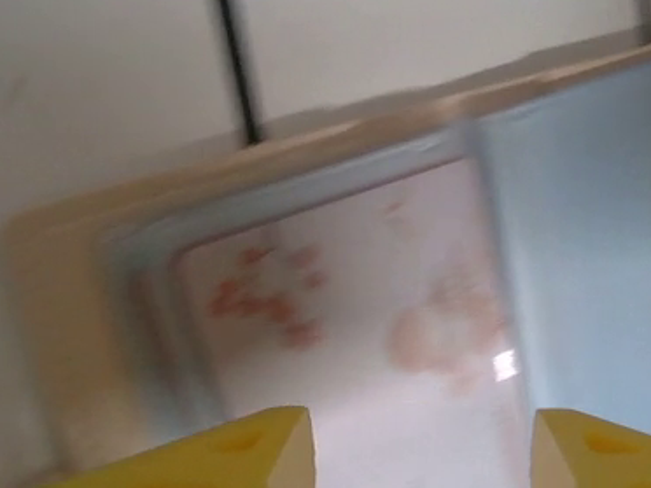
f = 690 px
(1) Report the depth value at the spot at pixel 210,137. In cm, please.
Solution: 11.6 cm
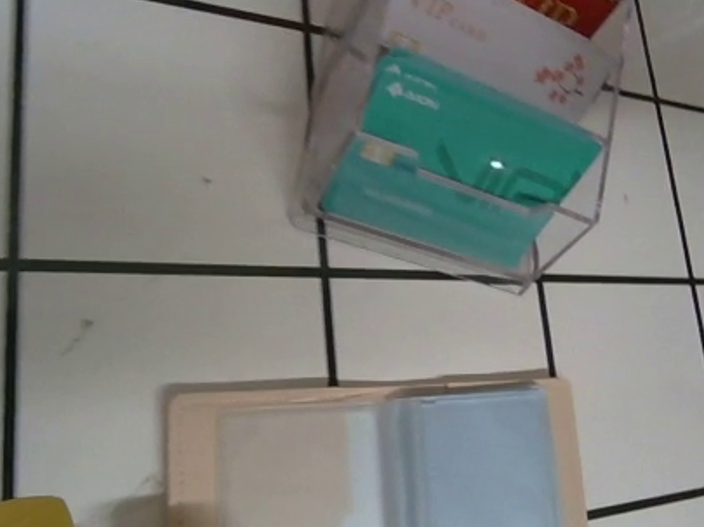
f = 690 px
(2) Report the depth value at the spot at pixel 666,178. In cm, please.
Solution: 34.4 cm
